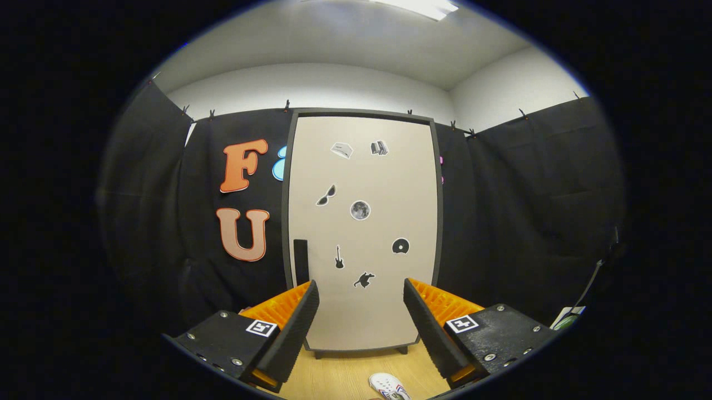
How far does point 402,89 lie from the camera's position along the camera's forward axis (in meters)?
1.28

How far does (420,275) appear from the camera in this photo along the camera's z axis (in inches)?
15.60

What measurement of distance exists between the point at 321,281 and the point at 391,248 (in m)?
0.18

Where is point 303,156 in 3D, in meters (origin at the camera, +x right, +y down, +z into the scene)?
(-0.126, -0.127, 0.374)

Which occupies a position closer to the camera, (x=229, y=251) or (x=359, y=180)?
(x=359, y=180)

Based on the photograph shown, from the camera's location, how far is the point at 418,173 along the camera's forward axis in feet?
1.34

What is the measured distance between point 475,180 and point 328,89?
130.3 cm

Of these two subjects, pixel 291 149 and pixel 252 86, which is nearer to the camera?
pixel 291 149

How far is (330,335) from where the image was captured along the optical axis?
364mm

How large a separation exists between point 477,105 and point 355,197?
5.126 feet

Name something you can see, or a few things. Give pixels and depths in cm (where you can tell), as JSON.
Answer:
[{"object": "handle", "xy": [301, 261], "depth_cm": 34.1}, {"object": "white shoe", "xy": [389, 384]}, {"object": "wooden floor", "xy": [334, 375]}]

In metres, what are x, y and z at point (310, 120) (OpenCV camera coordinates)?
(-0.122, -0.237, 0.379)

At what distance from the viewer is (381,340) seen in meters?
0.38

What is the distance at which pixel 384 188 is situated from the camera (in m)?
0.40

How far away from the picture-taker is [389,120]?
15.91 inches

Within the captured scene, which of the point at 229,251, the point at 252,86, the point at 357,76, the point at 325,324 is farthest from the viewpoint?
the point at 357,76

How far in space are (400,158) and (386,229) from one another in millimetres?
190

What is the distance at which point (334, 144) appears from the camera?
38.5 cm
